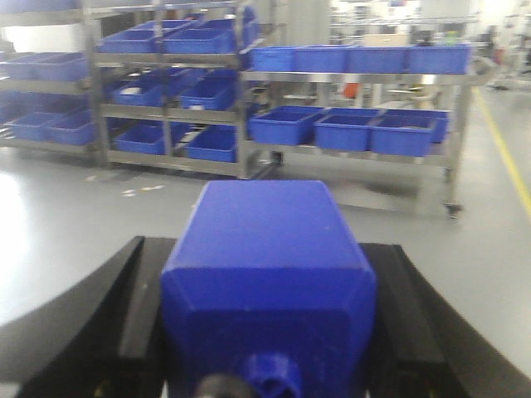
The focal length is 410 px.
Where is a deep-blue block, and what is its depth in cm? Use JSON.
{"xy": [268, 281], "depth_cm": 8.1}
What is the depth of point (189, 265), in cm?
8.3
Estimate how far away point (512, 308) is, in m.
1.757
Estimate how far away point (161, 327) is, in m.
0.085
